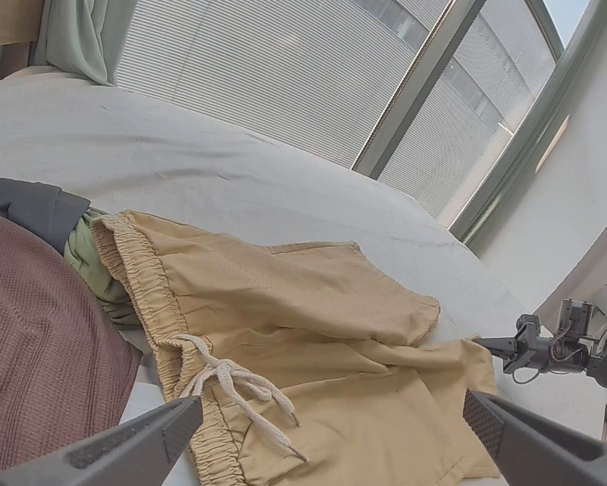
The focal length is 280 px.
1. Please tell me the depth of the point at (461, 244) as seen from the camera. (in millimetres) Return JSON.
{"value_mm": 1279}
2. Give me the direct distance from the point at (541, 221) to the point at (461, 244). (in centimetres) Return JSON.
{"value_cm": 92.3}
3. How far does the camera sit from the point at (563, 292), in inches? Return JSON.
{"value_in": 58.1}
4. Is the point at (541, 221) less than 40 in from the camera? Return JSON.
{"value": false}
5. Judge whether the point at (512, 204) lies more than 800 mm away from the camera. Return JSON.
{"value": true}
